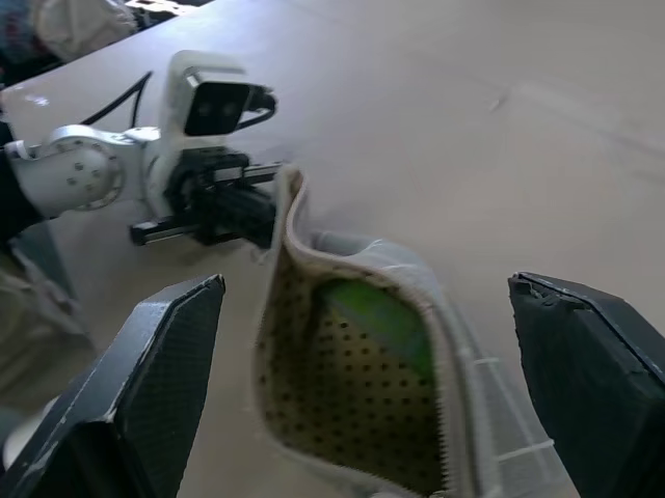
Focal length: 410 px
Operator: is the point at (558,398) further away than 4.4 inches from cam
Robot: No.
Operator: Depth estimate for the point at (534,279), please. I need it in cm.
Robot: Maybe 9.1 centimetres.
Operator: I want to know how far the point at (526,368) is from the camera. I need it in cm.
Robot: Roughly 9.1 centimetres.
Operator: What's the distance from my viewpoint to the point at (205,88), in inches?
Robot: Roughly 9.9 inches from the viewpoint.
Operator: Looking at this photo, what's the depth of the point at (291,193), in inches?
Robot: The point at (291,193) sits about 8.7 inches away.
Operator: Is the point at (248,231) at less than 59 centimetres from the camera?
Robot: Yes.
